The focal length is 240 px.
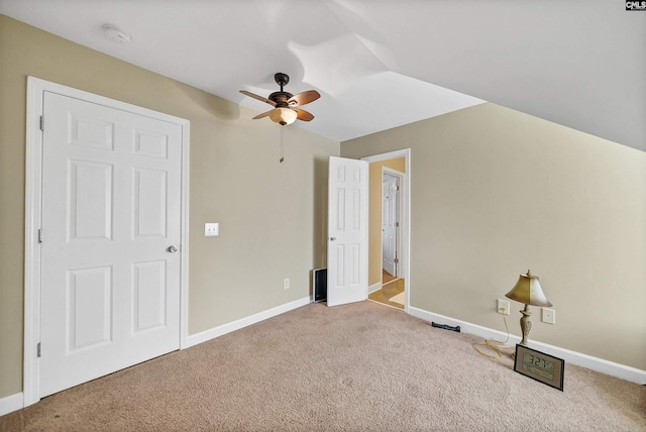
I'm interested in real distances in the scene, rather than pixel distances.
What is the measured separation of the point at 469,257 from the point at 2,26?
4.03 meters

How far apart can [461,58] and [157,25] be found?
187cm

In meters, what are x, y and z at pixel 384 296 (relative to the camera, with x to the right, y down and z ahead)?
(0.98, 1.29, 3.82)

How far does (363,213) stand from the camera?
11.8 ft

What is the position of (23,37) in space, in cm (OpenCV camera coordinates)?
(-190, -113, 150)

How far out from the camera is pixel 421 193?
9.64 feet

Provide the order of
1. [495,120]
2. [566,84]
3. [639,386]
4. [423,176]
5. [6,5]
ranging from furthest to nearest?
[423,176] → [495,120] → [639,386] → [6,5] → [566,84]

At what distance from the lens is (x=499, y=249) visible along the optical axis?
2.37 meters

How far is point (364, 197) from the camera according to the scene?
3.61 meters

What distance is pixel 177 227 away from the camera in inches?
85.1

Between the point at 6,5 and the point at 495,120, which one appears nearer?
the point at 6,5

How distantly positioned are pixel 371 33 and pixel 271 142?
5.70ft

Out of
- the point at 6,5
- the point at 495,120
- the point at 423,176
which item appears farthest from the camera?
the point at 423,176

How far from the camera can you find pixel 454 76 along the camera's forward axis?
145cm

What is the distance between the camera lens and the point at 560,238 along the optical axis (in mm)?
2059

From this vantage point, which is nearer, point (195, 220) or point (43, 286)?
point (43, 286)

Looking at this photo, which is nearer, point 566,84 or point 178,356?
point 566,84

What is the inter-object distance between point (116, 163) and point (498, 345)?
3.68m

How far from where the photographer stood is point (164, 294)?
2.08 meters

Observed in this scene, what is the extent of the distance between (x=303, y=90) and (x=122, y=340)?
8.66 feet

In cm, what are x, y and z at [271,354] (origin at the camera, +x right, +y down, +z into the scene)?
(-46, 123, 210)

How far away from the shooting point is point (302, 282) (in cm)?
332

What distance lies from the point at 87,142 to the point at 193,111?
861 mm
